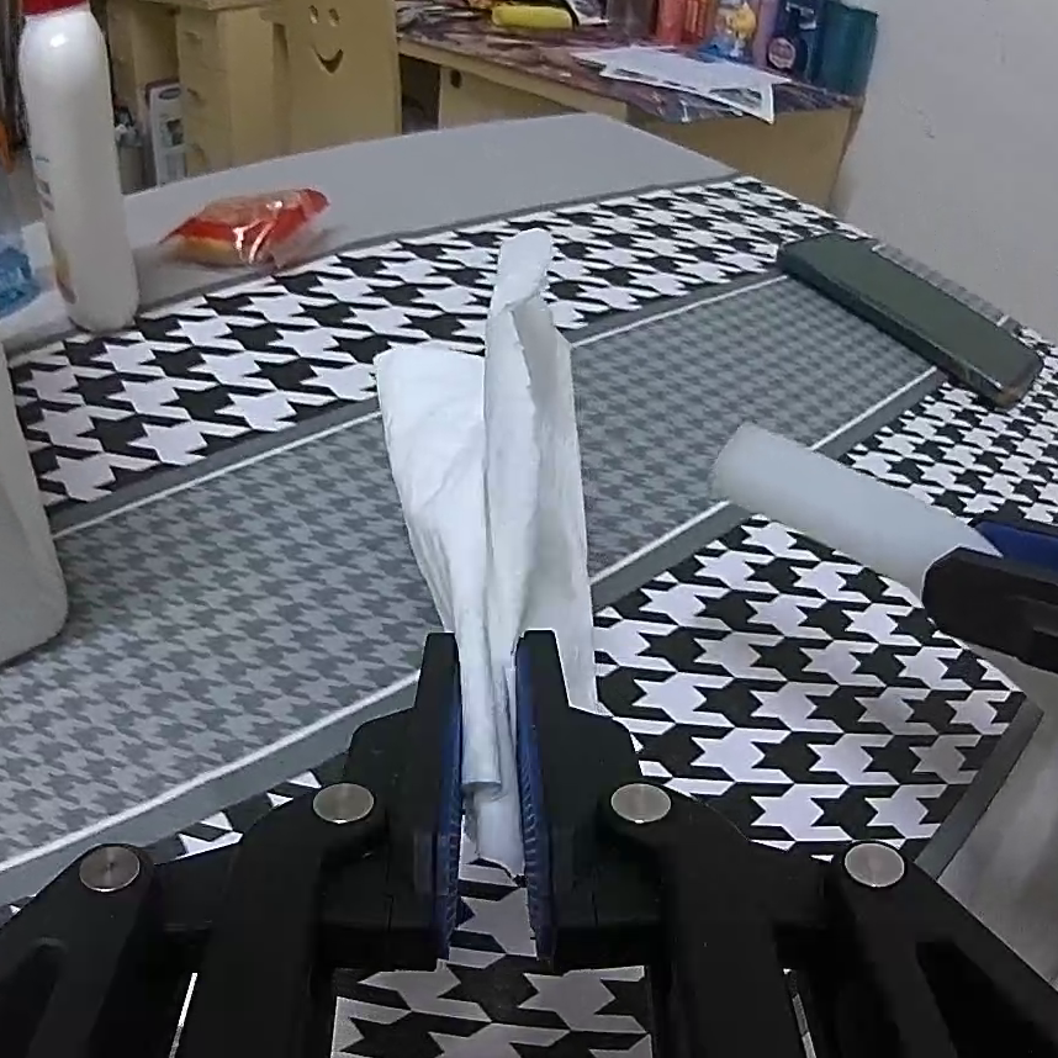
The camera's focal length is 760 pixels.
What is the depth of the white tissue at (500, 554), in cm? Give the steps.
Actual span ~ 2.9 cm
Endpoints: (421, 568), (586, 541)
Span in pixels = sqrt((586 - 421)**2 + (568 - 541)**2) = 167 px
Depth = focal length * actual span / span in pixels = 760 * 2.9 / 167 = 13.2 cm
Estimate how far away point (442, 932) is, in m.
0.069
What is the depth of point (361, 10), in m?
0.946
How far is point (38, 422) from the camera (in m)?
0.261
